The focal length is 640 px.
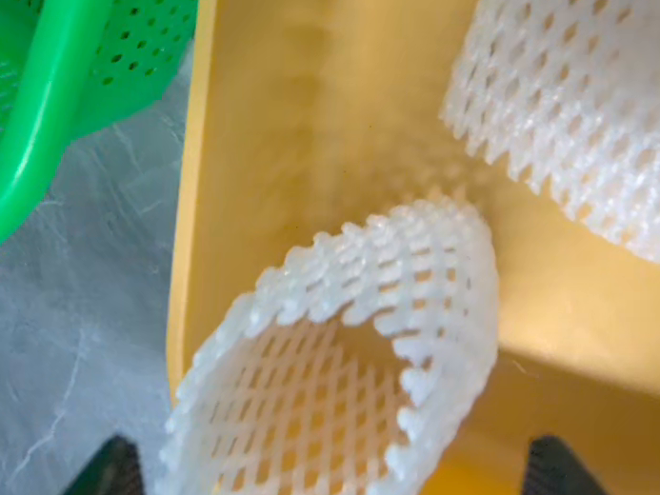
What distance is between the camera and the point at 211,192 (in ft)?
0.559

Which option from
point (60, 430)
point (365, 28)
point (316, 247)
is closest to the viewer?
point (316, 247)

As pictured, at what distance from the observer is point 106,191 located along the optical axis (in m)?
0.268

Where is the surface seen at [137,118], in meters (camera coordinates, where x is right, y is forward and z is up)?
(-0.077, 0.252, 0.050)

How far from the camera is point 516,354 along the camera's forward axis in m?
0.212

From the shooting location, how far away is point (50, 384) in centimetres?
30.3

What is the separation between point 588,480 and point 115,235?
8.63 inches

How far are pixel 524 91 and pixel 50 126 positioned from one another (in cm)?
11.8

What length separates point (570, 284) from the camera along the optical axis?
20.1 cm

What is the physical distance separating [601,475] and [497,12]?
13.2 centimetres

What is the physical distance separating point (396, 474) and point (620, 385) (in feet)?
0.287

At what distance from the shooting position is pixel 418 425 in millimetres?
150

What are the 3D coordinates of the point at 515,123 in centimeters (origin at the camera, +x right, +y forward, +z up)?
(5.0, 17.0, 3.2)

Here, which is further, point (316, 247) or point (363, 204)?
point (363, 204)

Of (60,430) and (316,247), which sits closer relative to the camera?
(316,247)

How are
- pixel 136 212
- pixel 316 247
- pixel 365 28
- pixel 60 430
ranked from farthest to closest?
pixel 60 430
pixel 136 212
pixel 365 28
pixel 316 247

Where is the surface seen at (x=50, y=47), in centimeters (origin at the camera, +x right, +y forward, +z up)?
(-6.2, 13.4, 4.1)

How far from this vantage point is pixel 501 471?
213 mm

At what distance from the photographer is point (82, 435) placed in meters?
0.300

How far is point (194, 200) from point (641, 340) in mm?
133

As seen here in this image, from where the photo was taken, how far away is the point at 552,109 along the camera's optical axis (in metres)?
0.164

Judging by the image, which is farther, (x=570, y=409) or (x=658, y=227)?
(x=570, y=409)

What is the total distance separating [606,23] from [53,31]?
0.427 ft
